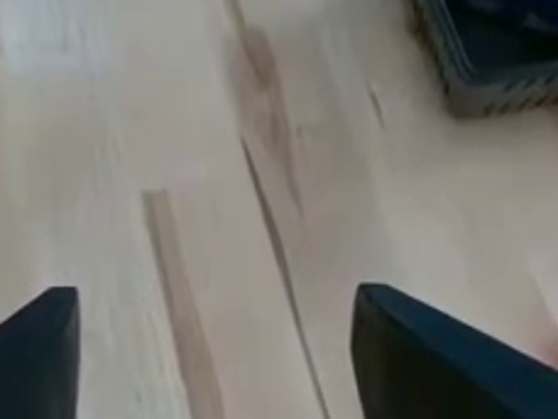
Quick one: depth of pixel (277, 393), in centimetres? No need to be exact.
28 centimetres.

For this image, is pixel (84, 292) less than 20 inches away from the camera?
Yes.

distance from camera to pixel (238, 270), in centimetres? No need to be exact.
30 centimetres.

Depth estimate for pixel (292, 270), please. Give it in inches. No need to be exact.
12 inches.

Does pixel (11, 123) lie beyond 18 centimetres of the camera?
Yes.

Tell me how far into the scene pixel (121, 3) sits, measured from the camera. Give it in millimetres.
341 millimetres.

